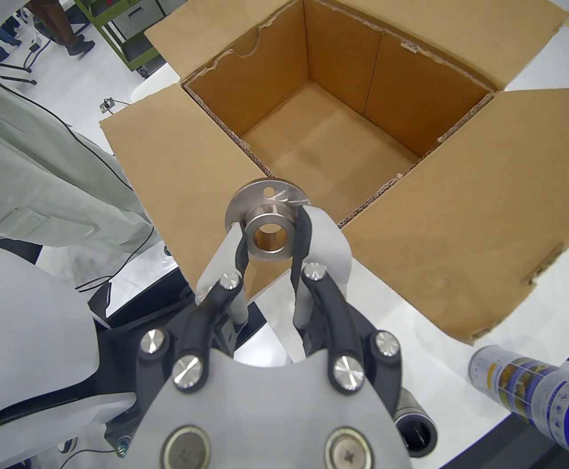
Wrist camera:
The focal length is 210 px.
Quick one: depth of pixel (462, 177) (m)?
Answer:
Pixel (462, 177) is at a depth of 0.157 meters.
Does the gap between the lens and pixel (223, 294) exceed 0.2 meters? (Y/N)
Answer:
N.
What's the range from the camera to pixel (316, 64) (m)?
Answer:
Pixel (316, 64) lies at roughly 0.379 meters from the camera.
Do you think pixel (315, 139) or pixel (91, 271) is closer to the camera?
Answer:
Comparing how far pixel (315, 139) and pixel (91, 271) are from the camera, the nearer is pixel (315, 139).
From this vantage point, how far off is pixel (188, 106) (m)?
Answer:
Relative to the camera, pixel (188, 106) sits at a depth of 0.267 meters.
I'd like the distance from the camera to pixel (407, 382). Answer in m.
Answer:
Pixel (407, 382) is at a depth of 0.274 meters.
